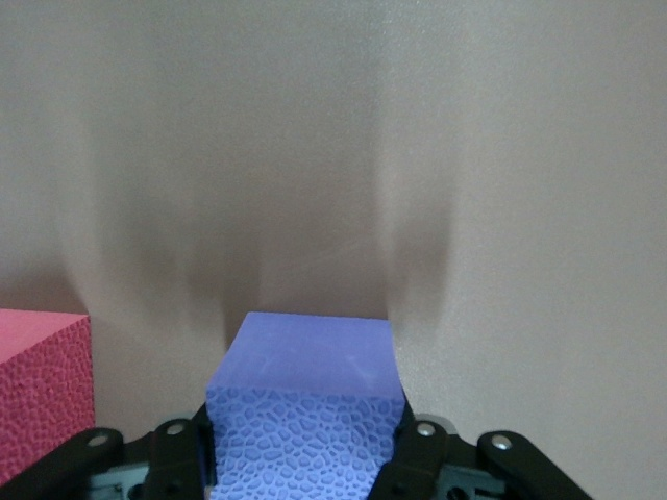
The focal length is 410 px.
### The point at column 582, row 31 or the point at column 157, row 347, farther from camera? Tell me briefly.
My answer is the point at column 157, row 347.

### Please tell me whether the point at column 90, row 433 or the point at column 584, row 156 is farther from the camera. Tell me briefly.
The point at column 584, row 156 is further away.

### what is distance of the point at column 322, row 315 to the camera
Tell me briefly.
7 inches from the camera.

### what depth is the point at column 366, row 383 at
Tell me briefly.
5 inches, roughly.

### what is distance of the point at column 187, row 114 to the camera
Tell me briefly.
Looks like 6 inches.

